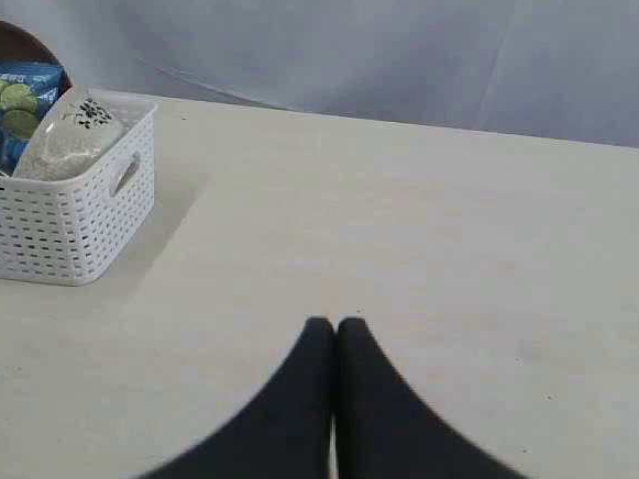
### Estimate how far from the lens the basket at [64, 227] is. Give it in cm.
The camera is 36.2 centimetres from the basket at [64, 227].

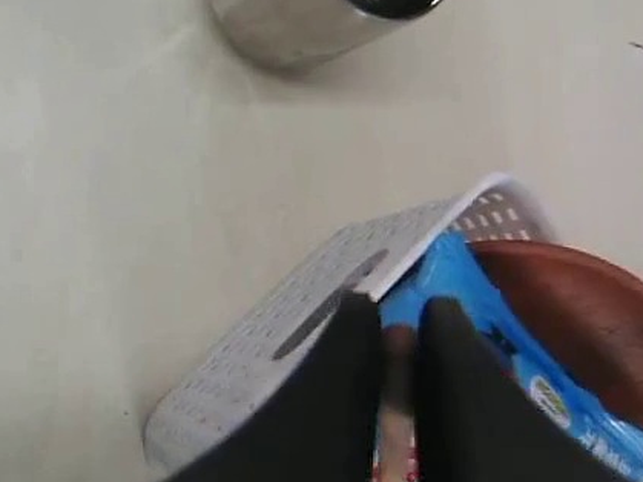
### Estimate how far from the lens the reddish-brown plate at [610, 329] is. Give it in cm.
The camera is 26.5 centimetres from the reddish-brown plate at [610, 329].

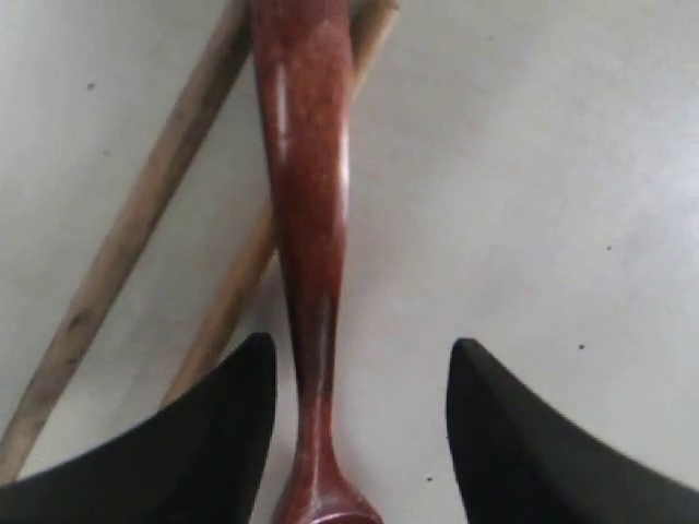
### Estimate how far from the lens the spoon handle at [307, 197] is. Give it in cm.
The camera is 10.2 centimetres from the spoon handle at [307, 197].

